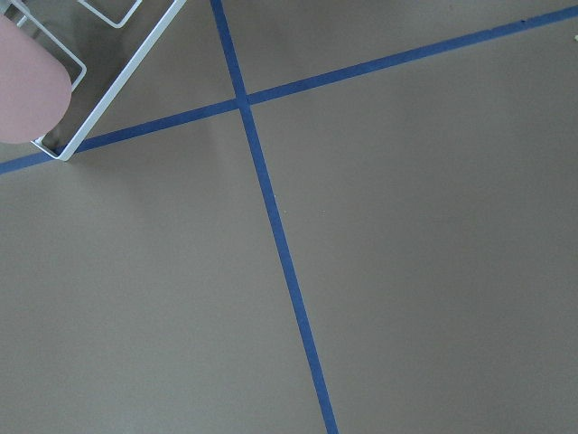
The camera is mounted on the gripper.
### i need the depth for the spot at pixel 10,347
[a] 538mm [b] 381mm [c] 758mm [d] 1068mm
[b] 381mm

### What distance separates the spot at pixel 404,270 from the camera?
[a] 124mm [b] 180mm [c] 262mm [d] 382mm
[d] 382mm

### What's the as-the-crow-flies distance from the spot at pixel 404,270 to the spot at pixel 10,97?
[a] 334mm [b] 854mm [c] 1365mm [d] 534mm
[a] 334mm

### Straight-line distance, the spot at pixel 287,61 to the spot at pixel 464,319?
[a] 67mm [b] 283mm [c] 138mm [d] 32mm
[b] 283mm

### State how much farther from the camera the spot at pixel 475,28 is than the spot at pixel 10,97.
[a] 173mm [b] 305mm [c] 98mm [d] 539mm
[c] 98mm

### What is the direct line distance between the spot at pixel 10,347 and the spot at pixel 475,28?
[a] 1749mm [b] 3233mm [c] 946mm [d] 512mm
[d] 512mm

